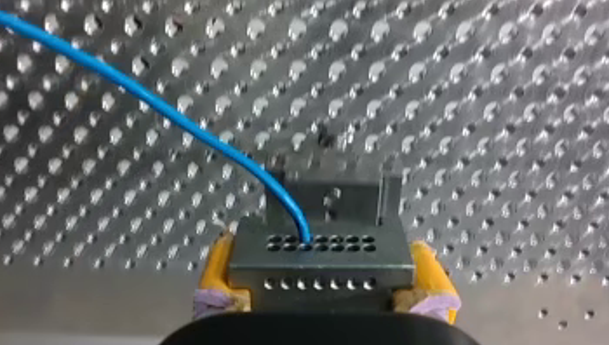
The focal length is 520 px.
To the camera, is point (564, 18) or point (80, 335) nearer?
point (564, 18)

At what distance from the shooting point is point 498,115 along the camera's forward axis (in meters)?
0.26

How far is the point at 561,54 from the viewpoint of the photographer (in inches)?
9.64

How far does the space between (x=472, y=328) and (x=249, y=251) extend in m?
0.26

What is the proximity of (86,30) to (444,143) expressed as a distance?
0.19 metres

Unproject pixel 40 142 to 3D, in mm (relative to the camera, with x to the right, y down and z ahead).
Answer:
(-144, -17, 292)

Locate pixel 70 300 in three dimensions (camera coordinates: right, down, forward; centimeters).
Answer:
(-15.5, 8.5, 35.2)

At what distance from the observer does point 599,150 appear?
0.27 meters

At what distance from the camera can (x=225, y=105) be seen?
0.892 feet

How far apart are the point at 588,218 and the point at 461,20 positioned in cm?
13.7

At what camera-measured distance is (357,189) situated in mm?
127

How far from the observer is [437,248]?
1.007 ft

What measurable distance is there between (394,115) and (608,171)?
0.386 feet

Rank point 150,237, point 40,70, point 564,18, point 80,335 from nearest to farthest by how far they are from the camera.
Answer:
point 564,18 → point 40,70 → point 150,237 → point 80,335

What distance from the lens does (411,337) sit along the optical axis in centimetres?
7.7

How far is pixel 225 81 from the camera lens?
0.870 ft

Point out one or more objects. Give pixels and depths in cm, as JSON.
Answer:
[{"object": "connector", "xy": [362, 257], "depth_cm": 11.9}]
